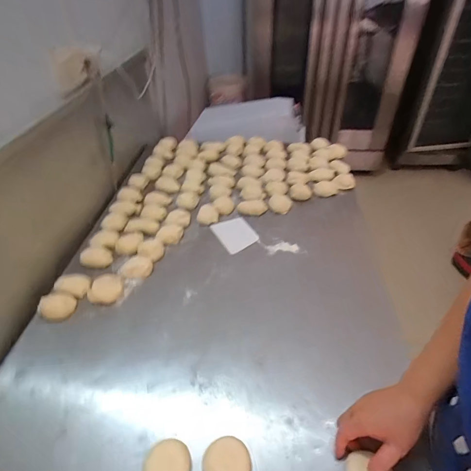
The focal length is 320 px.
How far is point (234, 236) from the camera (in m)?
0.873
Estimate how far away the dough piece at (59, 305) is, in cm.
69.1
